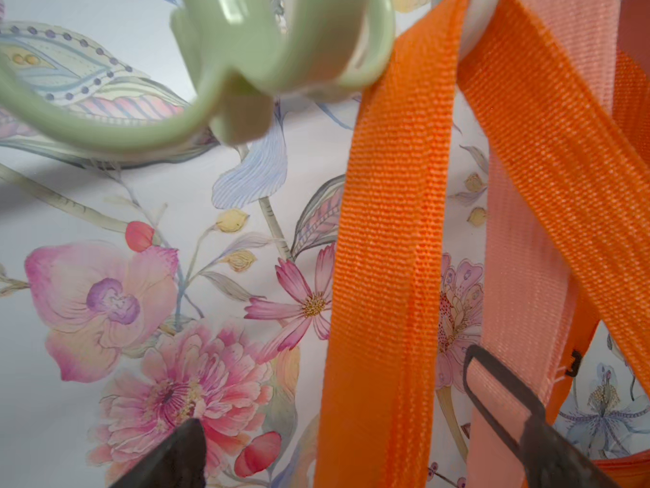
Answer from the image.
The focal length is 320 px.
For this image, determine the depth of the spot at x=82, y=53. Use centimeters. 22.9 centimeters
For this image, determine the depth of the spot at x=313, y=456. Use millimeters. 268 millimeters
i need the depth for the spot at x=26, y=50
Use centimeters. 22.2 centimeters
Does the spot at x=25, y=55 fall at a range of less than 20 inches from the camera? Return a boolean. true
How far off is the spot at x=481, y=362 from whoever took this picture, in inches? 5.4 inches
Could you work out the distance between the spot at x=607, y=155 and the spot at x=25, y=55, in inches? 11.9 inches
